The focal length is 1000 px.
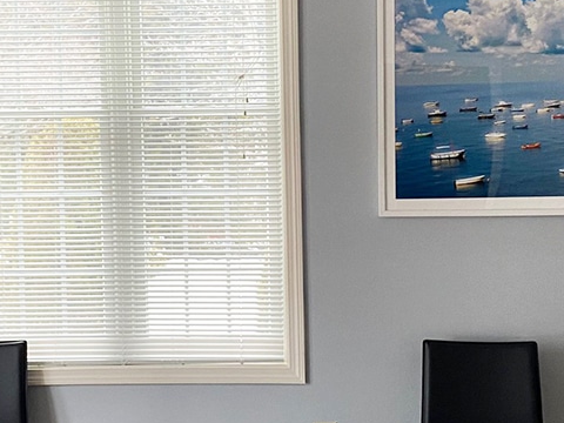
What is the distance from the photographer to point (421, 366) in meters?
3.26

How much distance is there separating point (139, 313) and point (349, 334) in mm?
692

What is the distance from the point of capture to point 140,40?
10.6 ft

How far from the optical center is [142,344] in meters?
3.27

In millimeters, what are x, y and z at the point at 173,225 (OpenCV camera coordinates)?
(-354, 45, 3255)

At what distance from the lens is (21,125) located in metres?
3.25

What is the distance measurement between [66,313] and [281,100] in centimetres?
99

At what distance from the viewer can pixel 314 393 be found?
3247 millimetres

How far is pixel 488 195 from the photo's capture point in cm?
320

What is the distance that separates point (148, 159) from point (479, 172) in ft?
3.47

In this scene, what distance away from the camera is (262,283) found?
3259 mm

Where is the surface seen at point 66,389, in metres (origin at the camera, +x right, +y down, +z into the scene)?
(-0.71, 0.59, 3.26)

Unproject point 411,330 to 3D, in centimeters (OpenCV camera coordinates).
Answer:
(42, 39, 324)

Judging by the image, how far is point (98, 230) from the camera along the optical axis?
3257 millimetres

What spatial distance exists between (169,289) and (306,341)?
476 mm

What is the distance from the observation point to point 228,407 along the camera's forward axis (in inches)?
128

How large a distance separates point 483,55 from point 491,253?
622mm

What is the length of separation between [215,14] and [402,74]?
2.05 ft
